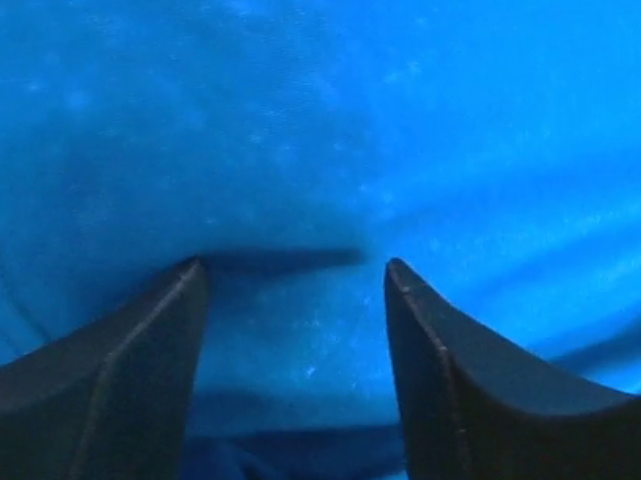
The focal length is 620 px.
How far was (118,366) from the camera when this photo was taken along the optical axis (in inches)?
3.45

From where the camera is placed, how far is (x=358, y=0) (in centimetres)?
14.1

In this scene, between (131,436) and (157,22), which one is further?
(157,22)

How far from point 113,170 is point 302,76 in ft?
0.159

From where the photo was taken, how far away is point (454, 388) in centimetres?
7.5

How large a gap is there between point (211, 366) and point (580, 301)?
0.125 meters

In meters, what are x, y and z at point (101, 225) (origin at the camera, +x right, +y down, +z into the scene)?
(-0.050, -0.004, 0.140)

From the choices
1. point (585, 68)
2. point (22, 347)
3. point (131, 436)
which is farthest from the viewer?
point (585, 68)

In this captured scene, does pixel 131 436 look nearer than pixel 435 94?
Yes

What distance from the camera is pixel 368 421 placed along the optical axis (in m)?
0.194

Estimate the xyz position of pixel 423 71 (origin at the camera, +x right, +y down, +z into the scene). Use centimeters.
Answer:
(2.6, -4.3, 15.5)

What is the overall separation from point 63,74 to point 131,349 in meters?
0.065

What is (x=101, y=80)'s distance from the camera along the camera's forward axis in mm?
128

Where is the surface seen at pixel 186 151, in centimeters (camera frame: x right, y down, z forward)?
(-3.1, -2.1, 14.0)

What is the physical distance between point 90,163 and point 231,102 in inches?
1.35

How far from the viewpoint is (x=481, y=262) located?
0.606ft

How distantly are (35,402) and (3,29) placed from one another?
85mm

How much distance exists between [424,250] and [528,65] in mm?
59

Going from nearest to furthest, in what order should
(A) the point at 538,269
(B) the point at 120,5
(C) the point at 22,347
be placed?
(B) the point at 120,5, (C) the point at 22,347, (A) the point at 538,269

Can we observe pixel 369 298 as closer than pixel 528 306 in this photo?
Yes

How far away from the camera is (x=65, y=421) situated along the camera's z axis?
0.230 feet

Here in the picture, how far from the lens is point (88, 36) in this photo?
0.124 m

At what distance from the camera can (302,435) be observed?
19.0cm
